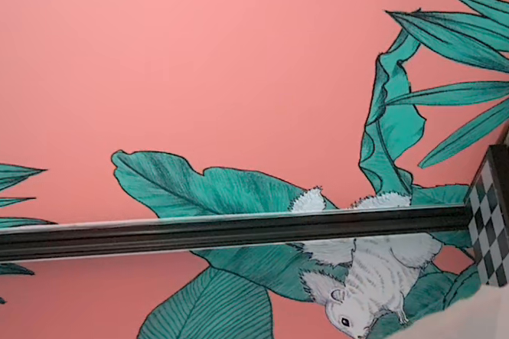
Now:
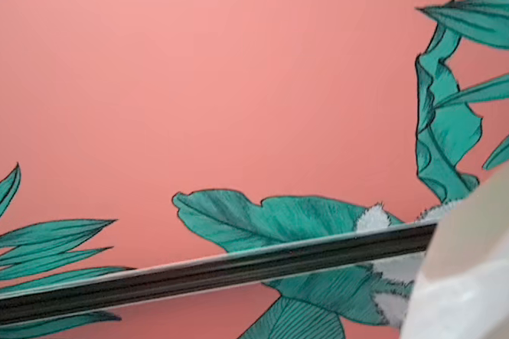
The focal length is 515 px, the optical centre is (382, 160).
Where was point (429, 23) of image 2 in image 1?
[394, 26]
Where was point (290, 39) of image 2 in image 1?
[264, 18]
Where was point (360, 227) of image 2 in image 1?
[296, 208]
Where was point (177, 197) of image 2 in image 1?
[117, 155]
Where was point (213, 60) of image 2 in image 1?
[184, 25]
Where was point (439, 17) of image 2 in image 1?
[404, 23]
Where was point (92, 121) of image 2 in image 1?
[43, 65]
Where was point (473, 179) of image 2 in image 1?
[408, 175]
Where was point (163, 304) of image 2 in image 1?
[83, 263]
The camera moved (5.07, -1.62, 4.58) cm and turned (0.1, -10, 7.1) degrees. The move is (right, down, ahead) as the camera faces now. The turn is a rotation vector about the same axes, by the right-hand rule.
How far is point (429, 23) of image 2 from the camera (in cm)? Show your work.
In image 1: (394, 26)
Lens distortion: small, but non-square pixels can throw off triangulation
Estimated depth: about 55.6 cm
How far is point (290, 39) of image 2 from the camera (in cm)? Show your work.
In image 1: (264, 18)
Lens distortion: small, but non-square pixels can throw off triangulation
Estimated depth: about 56.0 cm
